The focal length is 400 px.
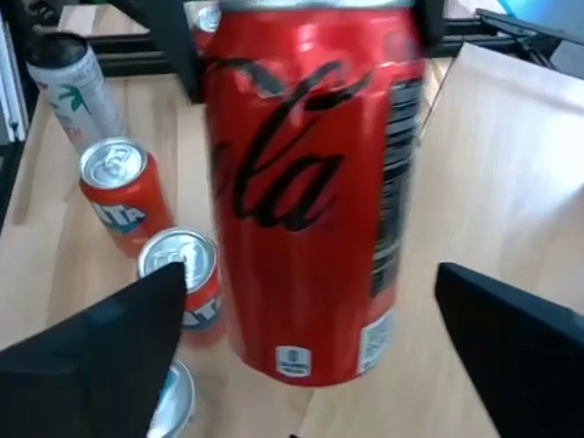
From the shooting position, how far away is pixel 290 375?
0.126m

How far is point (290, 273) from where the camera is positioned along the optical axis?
11.0 cm

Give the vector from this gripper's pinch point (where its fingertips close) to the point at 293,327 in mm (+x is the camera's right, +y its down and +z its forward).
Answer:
(-8, 15, 9)

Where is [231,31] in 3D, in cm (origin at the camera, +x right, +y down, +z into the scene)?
(-1.5, -4.6, 9.5)

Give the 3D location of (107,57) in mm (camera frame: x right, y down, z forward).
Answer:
(-268, -234, 564)

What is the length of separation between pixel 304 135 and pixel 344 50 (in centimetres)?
2.1

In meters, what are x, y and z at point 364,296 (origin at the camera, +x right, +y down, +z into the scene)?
(0.021, 0.022, 0.116)

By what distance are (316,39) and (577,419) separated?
8.7 centimetres

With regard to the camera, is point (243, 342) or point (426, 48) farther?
point (243, 342)

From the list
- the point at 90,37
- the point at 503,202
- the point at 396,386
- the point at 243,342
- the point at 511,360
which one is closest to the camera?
the point at 511,360

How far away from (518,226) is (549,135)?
109 millimetres

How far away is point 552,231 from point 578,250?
0.063 feet

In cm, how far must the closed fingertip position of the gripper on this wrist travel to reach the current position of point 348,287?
0.8

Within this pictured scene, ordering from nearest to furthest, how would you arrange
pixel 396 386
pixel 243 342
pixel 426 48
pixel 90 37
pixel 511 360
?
pixel 511 360, pixel 426 48, pixel 243 342, pixel 396 386, pixel 90 37

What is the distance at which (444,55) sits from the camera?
0.621 m

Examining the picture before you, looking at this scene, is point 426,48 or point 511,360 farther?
point 426,48

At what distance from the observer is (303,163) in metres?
0.097

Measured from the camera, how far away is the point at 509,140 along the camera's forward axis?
1.078ft

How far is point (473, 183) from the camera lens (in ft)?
0.990

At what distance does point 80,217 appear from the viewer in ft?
1.415

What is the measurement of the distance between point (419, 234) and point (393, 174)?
18.2 cm

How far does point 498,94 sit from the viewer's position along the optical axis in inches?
14.19

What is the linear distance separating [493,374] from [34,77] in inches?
15.94

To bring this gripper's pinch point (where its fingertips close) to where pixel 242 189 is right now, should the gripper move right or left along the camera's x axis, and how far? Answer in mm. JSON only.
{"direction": "left", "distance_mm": 21}

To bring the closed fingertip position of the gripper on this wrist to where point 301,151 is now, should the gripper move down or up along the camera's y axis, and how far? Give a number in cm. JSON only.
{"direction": "up", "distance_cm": 3.4}

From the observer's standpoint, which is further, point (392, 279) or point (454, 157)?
point (454, 157)

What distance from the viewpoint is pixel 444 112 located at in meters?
0.342
